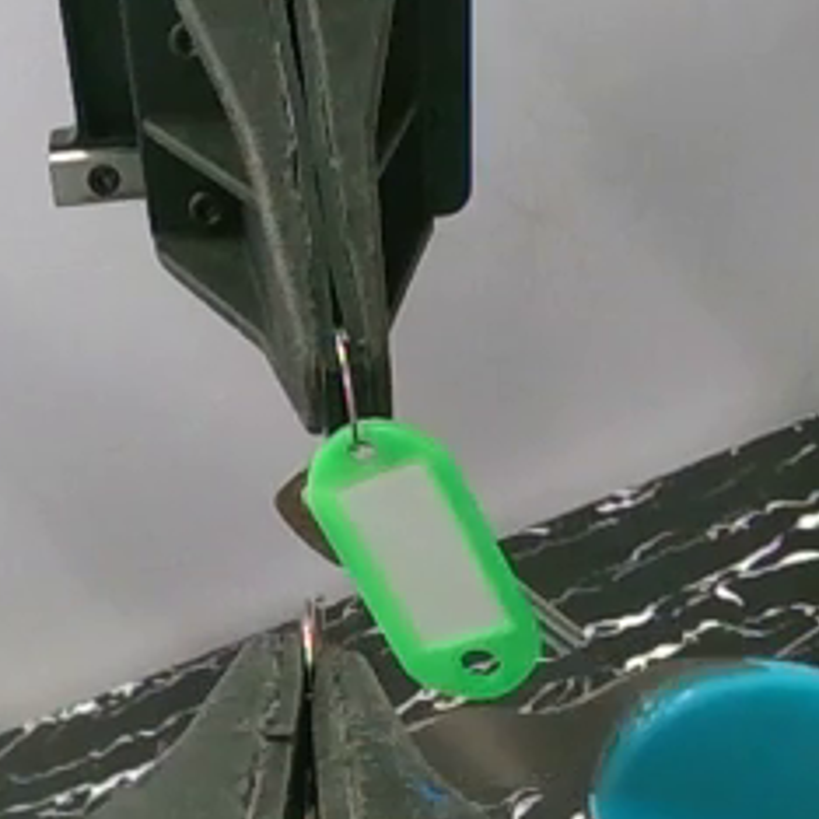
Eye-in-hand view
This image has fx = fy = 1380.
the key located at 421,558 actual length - 1.8 in
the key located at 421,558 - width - 0.9 in
